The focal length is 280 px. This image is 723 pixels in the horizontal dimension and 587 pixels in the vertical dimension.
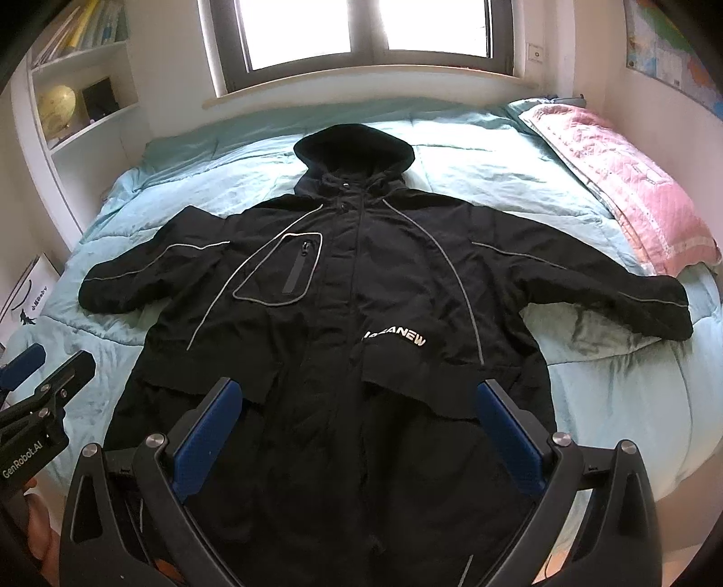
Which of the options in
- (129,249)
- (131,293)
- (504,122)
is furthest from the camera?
(504,122)

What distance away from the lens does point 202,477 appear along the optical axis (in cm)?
6.8

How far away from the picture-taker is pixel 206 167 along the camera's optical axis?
762 mm

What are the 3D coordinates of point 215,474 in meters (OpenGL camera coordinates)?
(-0.132, -0.158, -0.195)

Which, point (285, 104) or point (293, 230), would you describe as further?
point (285, 104)

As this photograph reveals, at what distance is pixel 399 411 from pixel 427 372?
0.172 ft

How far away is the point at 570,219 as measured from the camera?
44.0 centimetres

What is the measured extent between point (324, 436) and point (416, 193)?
43.3cm

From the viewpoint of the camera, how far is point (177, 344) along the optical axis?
0.300 meters

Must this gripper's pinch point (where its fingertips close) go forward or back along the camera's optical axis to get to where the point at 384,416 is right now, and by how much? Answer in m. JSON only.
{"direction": "forward", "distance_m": 0.081}

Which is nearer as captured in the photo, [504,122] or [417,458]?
[417,458]

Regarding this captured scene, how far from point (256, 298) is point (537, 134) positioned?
3.180 feet

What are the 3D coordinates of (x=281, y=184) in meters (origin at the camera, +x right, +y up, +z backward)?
(-0.185, 0.280, -0.599)

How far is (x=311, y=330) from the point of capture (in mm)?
314

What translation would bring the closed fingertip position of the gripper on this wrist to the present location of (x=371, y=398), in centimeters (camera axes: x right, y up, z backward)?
(0.8, -4.0, -8.7)

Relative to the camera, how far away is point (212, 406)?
0.088 meters

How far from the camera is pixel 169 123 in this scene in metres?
0.793

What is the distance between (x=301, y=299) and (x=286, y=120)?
0.831m

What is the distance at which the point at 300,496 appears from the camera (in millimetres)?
184

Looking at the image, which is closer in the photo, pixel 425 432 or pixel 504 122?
pixel 425 432

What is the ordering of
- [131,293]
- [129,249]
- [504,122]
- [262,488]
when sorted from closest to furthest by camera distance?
[262,488]
[131,293]
[129,249]
[504,122]

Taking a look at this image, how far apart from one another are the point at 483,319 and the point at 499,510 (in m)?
0.210

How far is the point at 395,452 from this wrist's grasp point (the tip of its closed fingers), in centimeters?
11.8

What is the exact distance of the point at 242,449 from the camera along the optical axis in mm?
215

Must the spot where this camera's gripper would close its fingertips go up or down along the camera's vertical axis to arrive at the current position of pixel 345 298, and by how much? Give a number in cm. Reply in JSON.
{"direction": "up", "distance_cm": 4.2}

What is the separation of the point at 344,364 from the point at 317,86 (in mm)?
998

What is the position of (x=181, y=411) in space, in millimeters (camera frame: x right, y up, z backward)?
(-190, -116, -236)
